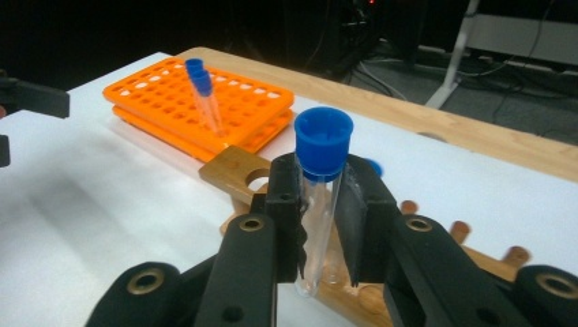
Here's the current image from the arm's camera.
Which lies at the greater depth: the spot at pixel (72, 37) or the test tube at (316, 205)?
The spot at pixel (72, 37).
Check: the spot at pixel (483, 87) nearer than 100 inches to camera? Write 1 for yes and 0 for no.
1
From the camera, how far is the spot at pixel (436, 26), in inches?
74 inches.
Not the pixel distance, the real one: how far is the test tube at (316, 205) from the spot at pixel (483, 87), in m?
1.90 meters.
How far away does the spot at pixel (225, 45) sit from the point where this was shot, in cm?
163 centimeters.
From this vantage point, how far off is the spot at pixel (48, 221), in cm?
30 centimeters.
